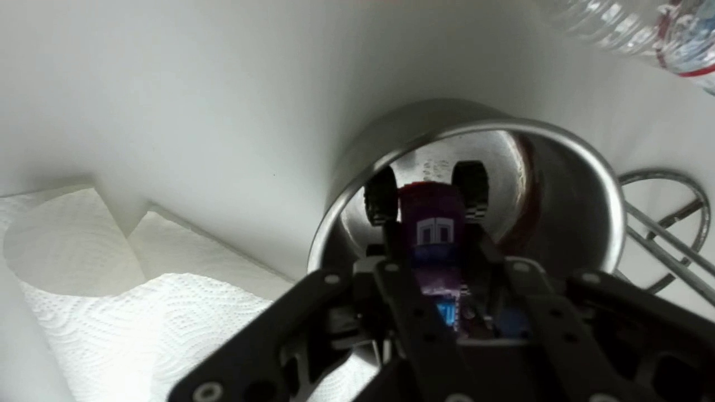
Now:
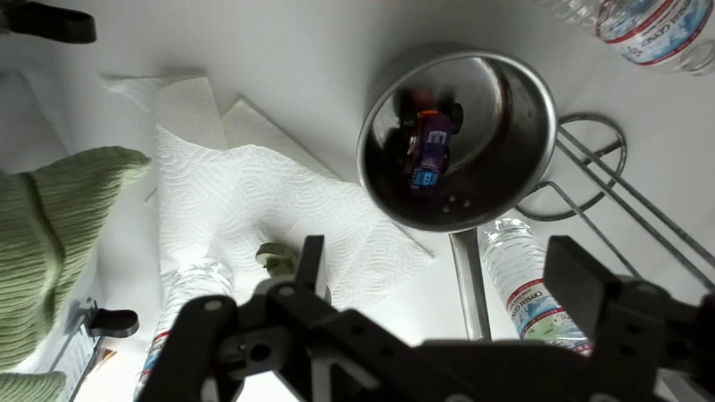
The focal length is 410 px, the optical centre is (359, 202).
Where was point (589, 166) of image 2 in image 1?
[655, 241]
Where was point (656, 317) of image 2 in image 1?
on the gripper
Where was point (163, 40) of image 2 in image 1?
[17, 145]
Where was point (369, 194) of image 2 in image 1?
hidden
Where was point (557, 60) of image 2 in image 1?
[600, 105]
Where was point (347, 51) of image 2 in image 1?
[290, 128]
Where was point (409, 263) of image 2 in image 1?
hidden
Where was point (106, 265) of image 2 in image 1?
out of view
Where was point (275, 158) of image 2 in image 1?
[207, 284]
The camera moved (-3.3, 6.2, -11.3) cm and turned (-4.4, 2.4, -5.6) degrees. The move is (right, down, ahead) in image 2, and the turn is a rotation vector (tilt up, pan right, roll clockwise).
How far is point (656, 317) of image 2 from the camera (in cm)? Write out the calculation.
In image 1: it moves with the camera, so can't triangulate
Estimated depth ≈ 10.0 cm
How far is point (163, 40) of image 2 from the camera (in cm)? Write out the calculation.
In image 1: (17, 145)
Lens distortion: small
With the camera's turn undone = (17, 145) rotated by (4.4, -2.4, 5.6) degrees = (-10, 74)
Shift in x = -10 - 163 = -173 px
Pixels from centre = -10 - 359 = -369 px
Depth = (focal length · move right - pixels from centre · move ahead) / shift = (410 · (-3.3) - (-369) · (-11.3)) / (-173) = (-1353 - 4169.7) / (-173) = -5522.7 / (-173) = 31.9 cm
